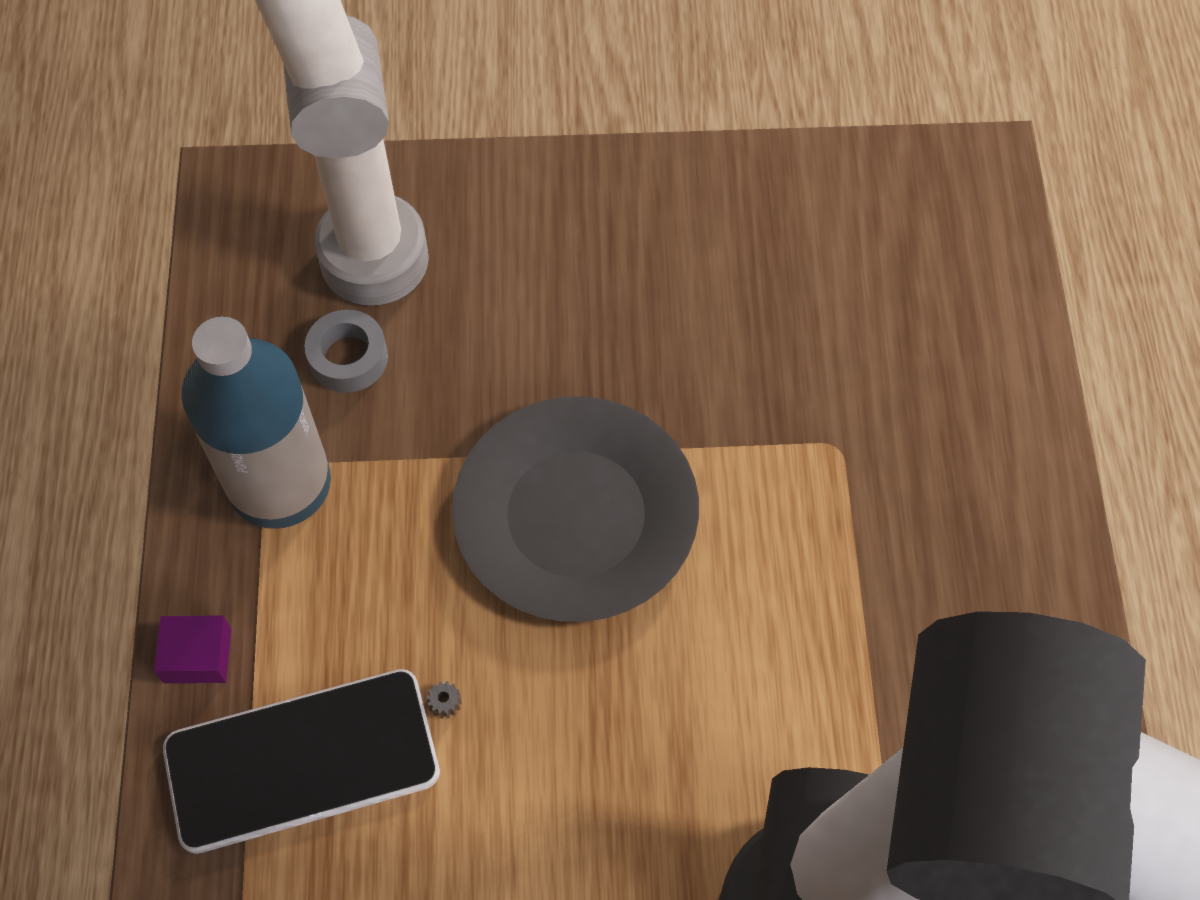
estimated 3D distance, the phone seen at (299,761) to the bottle seen at (255,425): 20 centimetres
more distant: the phone seen at (299,761) or the spot at pixel (189,240): the spot at pixel (189,240)
depth at the gear seen at (440,694): 98 centimetres
